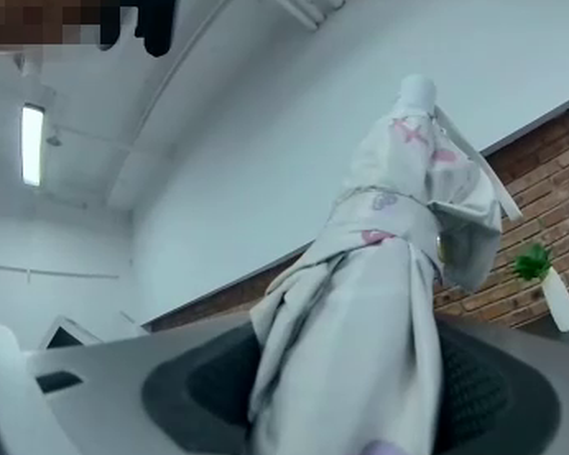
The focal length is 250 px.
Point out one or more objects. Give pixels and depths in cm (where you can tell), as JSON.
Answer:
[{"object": "umbrella", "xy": [359, 327]}, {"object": "small plant", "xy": [563, 307], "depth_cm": 43.7}]

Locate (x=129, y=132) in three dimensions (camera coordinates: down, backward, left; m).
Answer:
(-0.978, -2.534, 1.760)

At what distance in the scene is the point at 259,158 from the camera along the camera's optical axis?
1639 mm

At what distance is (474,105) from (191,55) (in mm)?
2160

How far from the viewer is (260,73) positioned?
5.817 feet

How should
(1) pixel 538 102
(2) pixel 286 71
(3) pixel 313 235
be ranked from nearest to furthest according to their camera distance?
(1) pixel 538 102, (3) pixel 313 235, (2) pixel 286 71

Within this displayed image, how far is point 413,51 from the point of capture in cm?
90.6

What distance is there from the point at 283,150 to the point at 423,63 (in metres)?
0.925

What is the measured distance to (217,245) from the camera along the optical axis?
191.0 centimetres

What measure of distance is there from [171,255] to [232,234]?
3.636 ft

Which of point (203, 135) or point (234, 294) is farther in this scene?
point (203, 135)

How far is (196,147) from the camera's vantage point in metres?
2.360

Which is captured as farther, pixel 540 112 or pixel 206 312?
pixel 206 312

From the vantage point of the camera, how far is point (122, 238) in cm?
367.8

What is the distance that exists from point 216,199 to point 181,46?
1352 mm

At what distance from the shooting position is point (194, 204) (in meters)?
2.242

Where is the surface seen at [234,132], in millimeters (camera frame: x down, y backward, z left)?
(-738, -1904, 416)

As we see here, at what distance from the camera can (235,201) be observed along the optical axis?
1.785m
